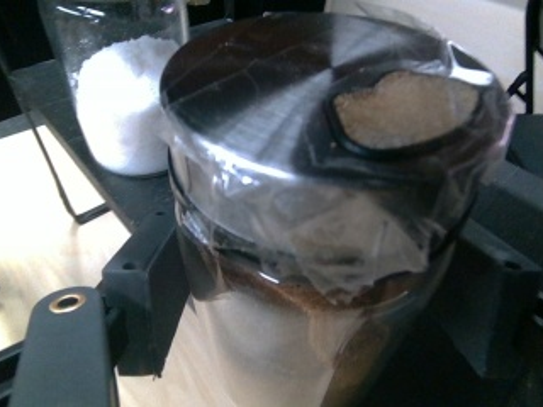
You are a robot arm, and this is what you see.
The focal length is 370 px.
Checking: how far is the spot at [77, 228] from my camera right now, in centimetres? Approximately 33.2 cm
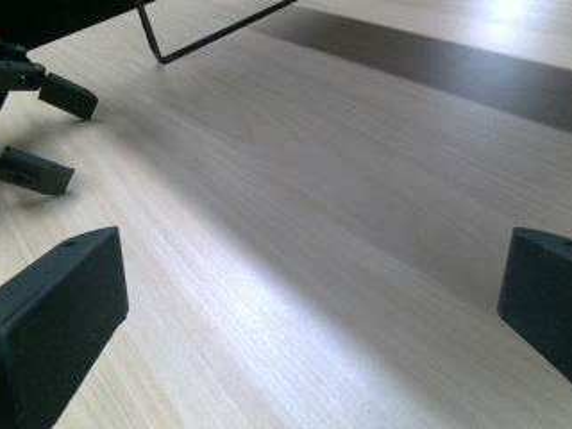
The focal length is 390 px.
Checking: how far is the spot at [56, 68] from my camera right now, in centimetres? Approximately 38.1 cm
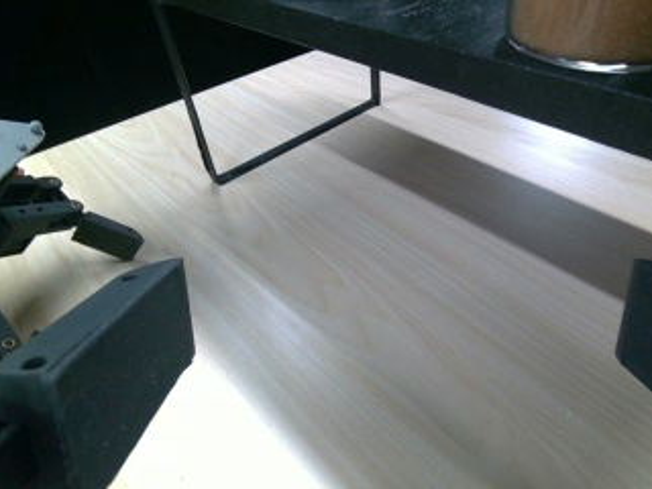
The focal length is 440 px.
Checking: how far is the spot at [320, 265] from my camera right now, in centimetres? Approximately 27.0 cm
